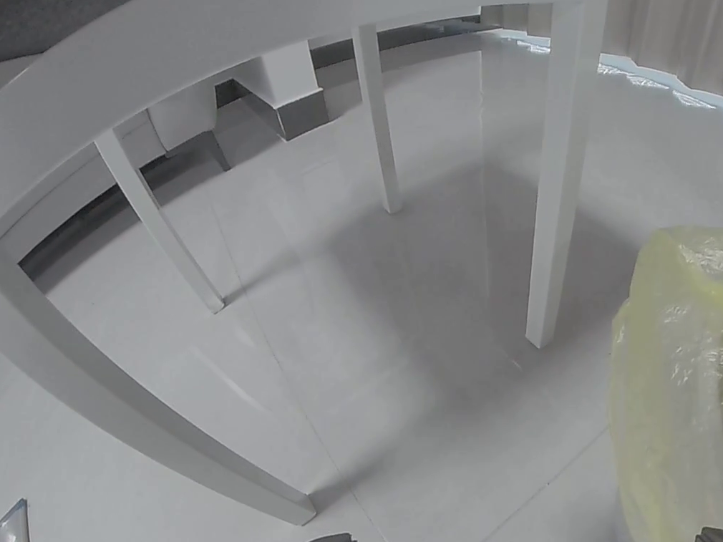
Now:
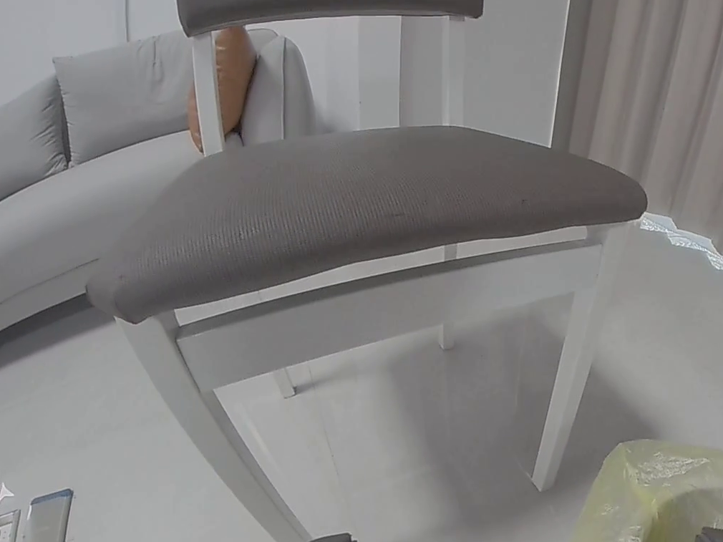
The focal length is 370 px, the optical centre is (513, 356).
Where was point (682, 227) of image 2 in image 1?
[643, 64]
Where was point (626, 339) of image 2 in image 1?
[604, 173]
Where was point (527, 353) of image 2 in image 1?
[492, 201]
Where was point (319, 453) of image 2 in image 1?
[264, 364]
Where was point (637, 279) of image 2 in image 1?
[603, 116]
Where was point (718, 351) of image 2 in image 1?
[708, 180]
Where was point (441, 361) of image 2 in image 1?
[390, 227]
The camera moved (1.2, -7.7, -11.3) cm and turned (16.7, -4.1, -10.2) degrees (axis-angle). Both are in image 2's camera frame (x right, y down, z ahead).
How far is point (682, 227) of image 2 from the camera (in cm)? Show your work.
In image 1: (643, 64)
Lens distortion: too large to triangulate
Depth ≈ 147.3 cm
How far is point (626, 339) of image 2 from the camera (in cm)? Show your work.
In image 1: (604, 173)
Lens distortion: too large to triangulate
Depth ≈ 87.4 cm
